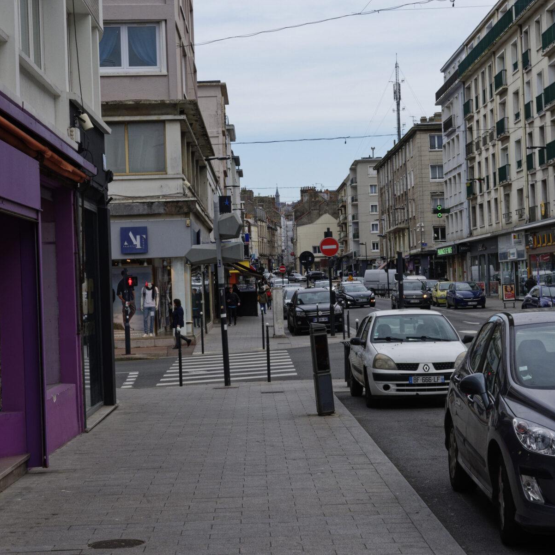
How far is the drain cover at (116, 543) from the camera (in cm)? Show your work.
Opposite edges: (88, 544), (144, 542)
Real span ≈ 37.1 cm
Span in pixels = sqrt((144 - 88)^2 + (544 - 542)^2) = 56 px
Focal length ≈ 990 px
Distance = focal length * real span / span in pixels = 990 * 37.1 / 56 = 655.9 cm
